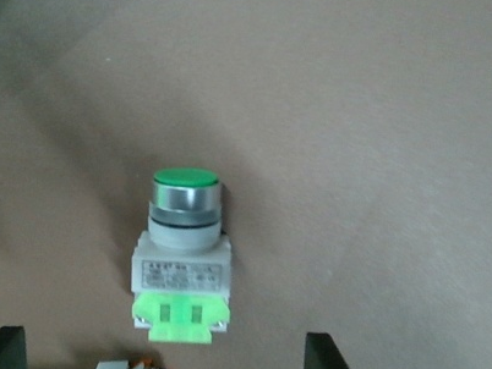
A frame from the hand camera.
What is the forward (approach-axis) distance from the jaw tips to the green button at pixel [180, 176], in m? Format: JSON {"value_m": 0.018}
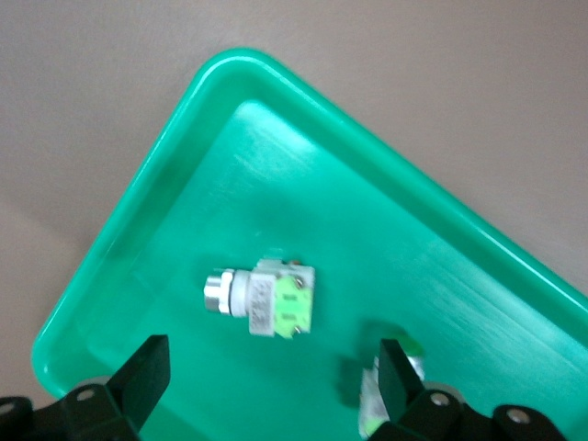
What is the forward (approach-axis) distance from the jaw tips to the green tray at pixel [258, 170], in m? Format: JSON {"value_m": 0.057}
